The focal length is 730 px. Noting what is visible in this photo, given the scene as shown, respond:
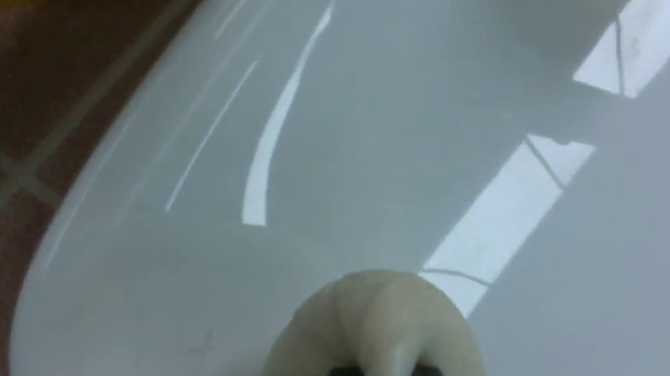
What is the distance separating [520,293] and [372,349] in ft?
0.29

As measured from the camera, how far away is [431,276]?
17.1cm

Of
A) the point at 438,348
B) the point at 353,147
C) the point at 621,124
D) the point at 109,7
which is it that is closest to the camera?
the point at 438,348

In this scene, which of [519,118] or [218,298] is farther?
[519,118]

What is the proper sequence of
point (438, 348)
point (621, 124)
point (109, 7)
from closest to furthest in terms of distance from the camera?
point (438, 348)
point (109, 7)
point (621, 124)

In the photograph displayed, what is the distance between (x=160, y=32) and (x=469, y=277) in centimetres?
9.0

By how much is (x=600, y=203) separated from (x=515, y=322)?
1.53 inches

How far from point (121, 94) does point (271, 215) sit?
1.45 inches

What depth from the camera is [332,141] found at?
154 mm

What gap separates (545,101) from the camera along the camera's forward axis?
0.18 metres

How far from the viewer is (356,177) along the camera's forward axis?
0.518 ft

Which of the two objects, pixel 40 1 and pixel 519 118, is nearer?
pixel 40 1

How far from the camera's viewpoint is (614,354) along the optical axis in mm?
201

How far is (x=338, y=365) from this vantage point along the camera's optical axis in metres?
0.11

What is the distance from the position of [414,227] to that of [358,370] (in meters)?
0.06

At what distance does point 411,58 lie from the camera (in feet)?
0.52

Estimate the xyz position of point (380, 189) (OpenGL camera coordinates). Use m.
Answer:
(0.010, 0.000, -0.161)

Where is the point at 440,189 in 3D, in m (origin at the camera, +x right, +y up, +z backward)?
(0.024, 0.000, -0.168)

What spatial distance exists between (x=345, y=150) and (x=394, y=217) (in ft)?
0.07

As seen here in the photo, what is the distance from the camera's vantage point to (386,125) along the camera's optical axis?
0.16 metres

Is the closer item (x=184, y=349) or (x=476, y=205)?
(x=184, y=349)

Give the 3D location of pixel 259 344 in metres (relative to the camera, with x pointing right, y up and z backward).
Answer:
(-0.016, -0.033, -0.152)

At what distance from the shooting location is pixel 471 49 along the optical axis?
0.546 ft
